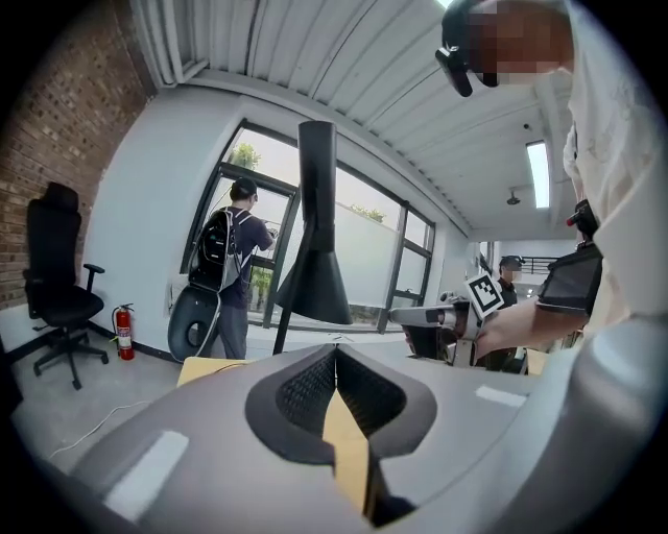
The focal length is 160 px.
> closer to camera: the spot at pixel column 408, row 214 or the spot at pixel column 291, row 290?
The spot at pixel column 291, row 290.
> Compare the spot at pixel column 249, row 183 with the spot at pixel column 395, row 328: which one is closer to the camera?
The spot at pixel column 249, row 183.
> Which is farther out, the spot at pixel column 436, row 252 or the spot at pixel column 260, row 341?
The spot at pixel column 436, row 252.
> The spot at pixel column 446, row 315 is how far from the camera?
0.22 meters.
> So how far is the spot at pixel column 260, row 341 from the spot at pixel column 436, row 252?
3.20 meters.
